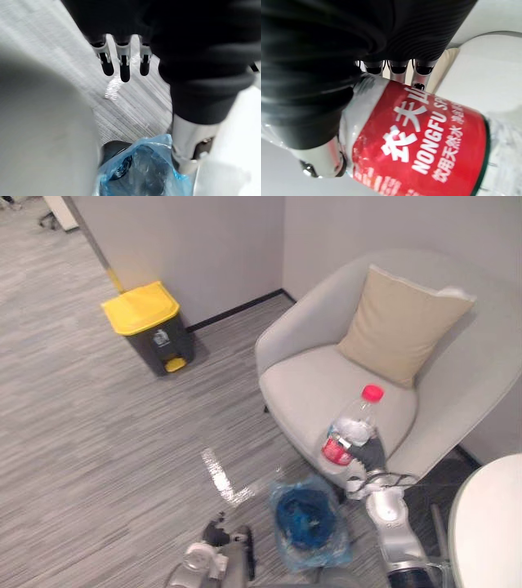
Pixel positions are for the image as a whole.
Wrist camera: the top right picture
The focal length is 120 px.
Between pixel [437, 71] and pixel [437, 166], the object deeper in the scene is pixel [437, 71].
Between the label at pixel [424, 143] and pixel [441, 107], the distance is 30 mm.
Ranking the label at pixel [424, 143] and pixel [477, 63] by depth, the farther comes out as pixel [477, 63].
Pixel [449, 12] is at a depth of 51 mm.
Comparing how far pixel [430, 65] and pixel [441, 107] are from the camera, the farther is pixel [430, 65].
From the viewpoint of this photo, pixel [381, 122] is 78 mm away.
The estimated distance from pixel [381, 122] to pixel [430, 65] is 69 mm.
